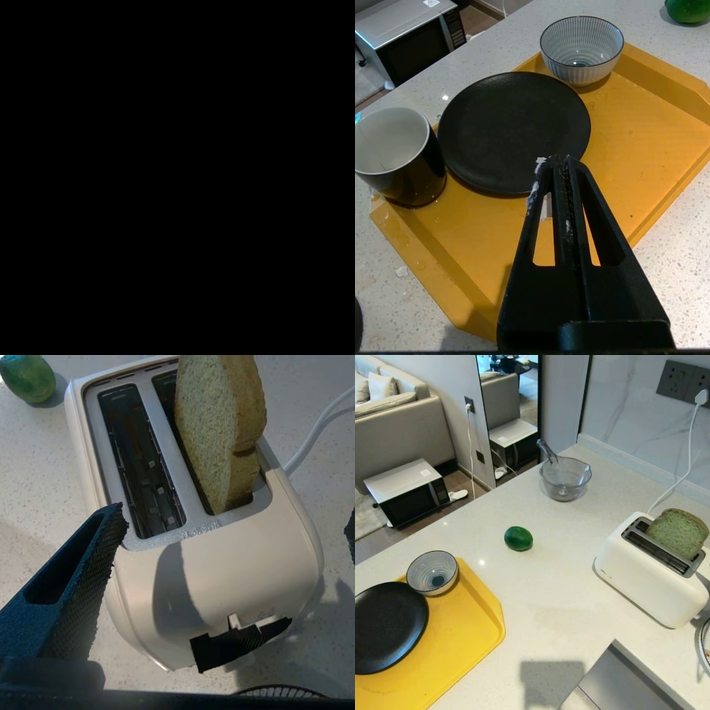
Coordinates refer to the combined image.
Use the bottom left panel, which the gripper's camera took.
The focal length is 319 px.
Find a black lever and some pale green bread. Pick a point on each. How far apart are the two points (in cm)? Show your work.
Black lever: pixel (241, 643), depth ≈ 16.6 cm
Pale green bread: pixel (219, 429), depth ≈ 16.5 cm
Gap in the image plane ≈ 11.3 cm
Depth gap = 16.6 − 16.5 = 0.1 cm
Straight-line distance = √(gap in the image plane² + depth gap²) = √(11.3² + 0.1²) = 11.3 cm
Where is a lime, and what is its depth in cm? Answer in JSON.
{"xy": [27, 377], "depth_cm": 40.9}
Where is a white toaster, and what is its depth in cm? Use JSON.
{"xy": [233, 567], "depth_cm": 16.6}
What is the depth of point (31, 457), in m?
0.411
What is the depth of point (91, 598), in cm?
9.4
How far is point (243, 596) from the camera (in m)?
0.168
